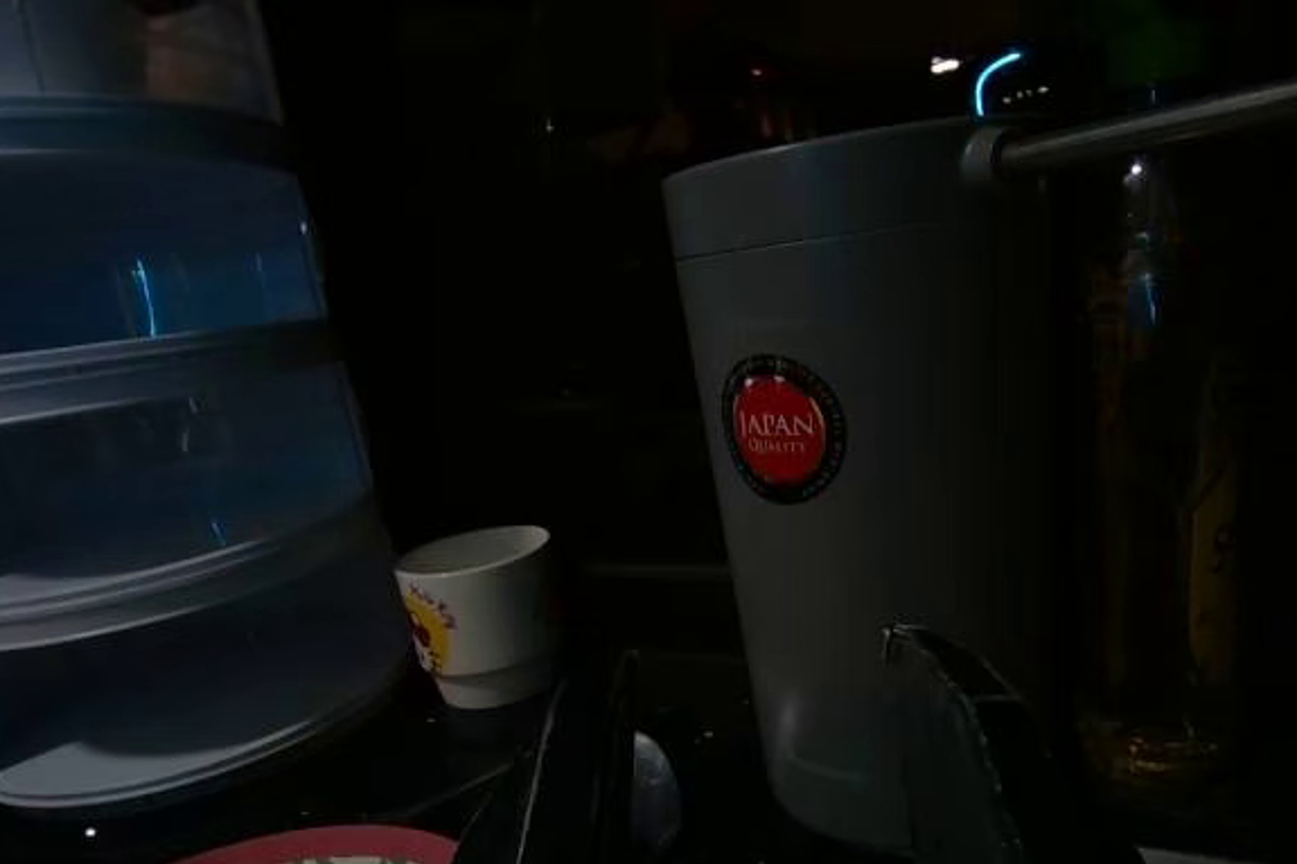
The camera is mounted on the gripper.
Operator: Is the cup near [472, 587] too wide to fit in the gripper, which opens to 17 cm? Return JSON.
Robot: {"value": false}
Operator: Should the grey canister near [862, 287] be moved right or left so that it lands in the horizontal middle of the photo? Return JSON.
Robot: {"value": "left"}
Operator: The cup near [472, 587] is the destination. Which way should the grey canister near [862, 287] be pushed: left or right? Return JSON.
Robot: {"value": "left"}
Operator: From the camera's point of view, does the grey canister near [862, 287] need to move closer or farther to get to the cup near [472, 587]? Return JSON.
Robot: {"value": "farther"}
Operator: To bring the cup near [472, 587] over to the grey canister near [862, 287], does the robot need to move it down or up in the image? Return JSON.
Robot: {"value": "up"}
